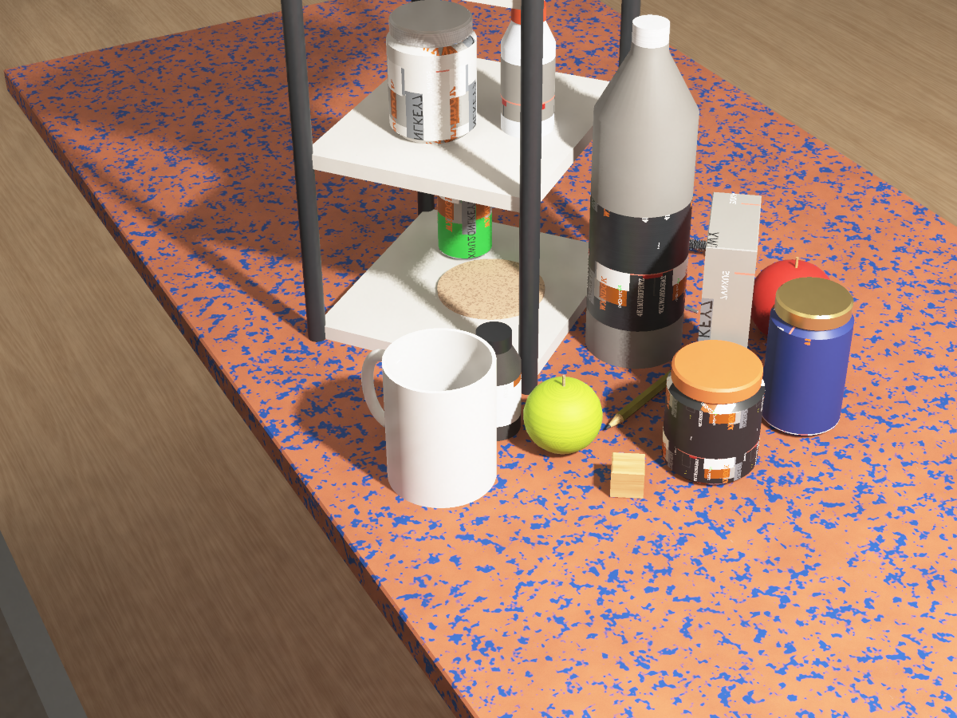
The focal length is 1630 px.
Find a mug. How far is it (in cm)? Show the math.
Position in the image: (437, 424)
Edge pixels: (428, 329), (430, 507)
Size in pixels = sqrt((430 - 428)**2 + (507 - 329)**2) = 178 px
Actual size ~ 14.2 cm
Distance from the camera = focal length * actual size / size in pixels = 1630 * 14.2 / 178 = 130.0 cm
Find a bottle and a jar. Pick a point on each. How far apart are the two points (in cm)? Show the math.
Bottle: pixel (640, 205), depth ~ 135.9 cm
Jar: pixel (431, 71), depth ~ 135.9 cm
Offset across the image ~ 20.7 cm
Depth offset = 135.9 - 135.9 = 0.0 cm
Total distance = sqrt(offset across the image**2 + depth offset**2) = sqrt(20.7**2 + 0.0**2) = 20.7 cm
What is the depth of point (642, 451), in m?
1.356
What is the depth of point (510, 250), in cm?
159.8
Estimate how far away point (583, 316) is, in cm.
152.5
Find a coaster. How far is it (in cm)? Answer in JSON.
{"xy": [483, 289], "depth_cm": 153.2}
